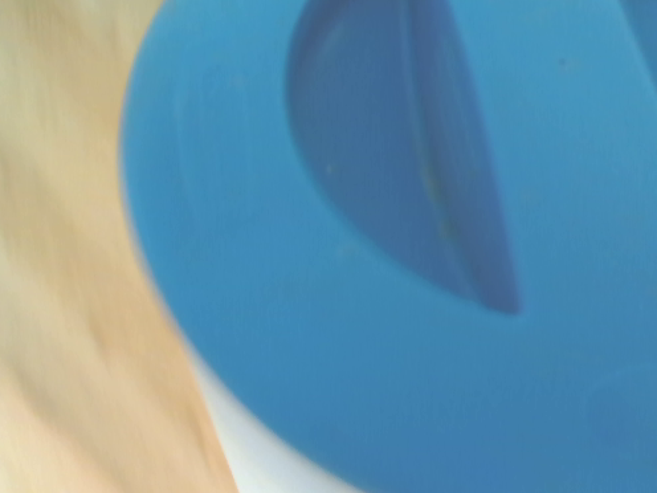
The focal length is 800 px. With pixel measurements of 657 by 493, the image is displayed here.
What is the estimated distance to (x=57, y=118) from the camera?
60.2 centimetres

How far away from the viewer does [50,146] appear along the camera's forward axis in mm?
596

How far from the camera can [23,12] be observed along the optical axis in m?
0.624

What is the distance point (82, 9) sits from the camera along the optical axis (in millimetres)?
626

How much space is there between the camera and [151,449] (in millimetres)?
527

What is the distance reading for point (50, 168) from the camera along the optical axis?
591 millimetres

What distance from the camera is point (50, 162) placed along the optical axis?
592 millimetres
